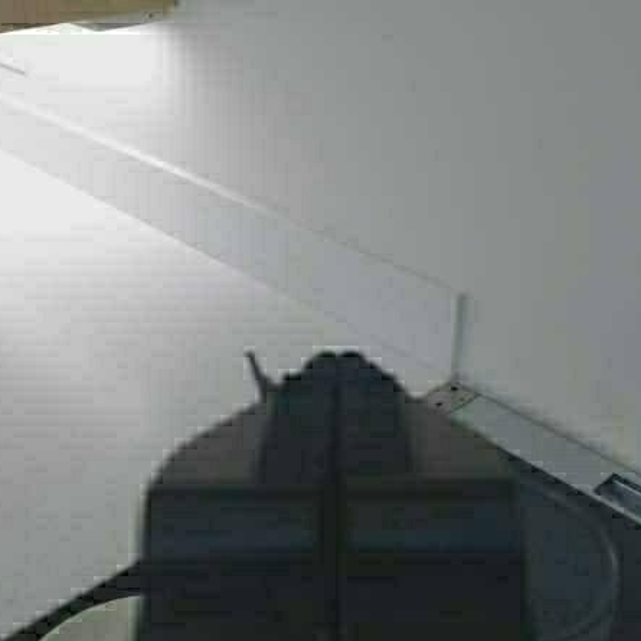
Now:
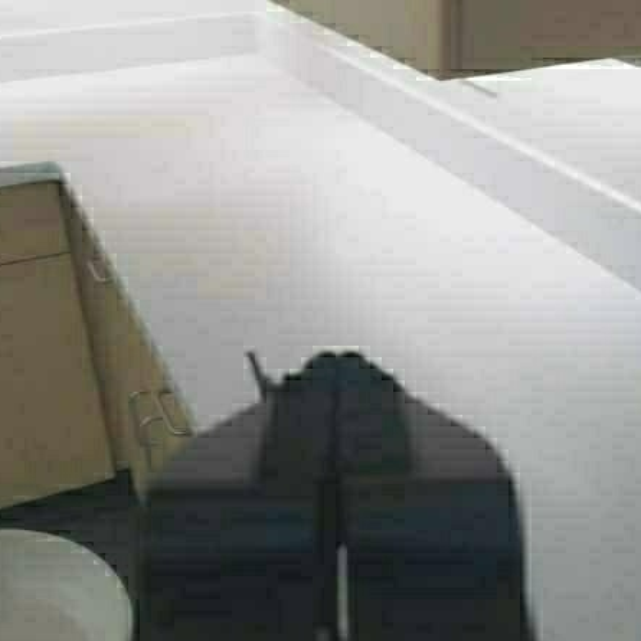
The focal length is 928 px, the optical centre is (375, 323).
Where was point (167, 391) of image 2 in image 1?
out of view
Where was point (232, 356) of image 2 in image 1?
out of view
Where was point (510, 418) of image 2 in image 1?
[36, 348]
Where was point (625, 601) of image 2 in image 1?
[110, 465]
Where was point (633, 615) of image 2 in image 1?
[114, 474]
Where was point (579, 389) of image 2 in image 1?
[103, 318]
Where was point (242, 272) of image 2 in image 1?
out of view
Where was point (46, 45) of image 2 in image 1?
out of view
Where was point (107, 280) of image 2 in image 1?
out of view
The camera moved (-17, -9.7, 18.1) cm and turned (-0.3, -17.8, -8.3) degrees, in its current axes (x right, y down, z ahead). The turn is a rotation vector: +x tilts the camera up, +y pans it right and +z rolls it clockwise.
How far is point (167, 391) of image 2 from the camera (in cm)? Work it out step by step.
In image 1: out of view, so can't triangulate
Depth ≈ 99.2 cm
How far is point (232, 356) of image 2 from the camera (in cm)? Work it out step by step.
In image 1: out of view, so can't triangulate
Depth ≈ 97.6 cm
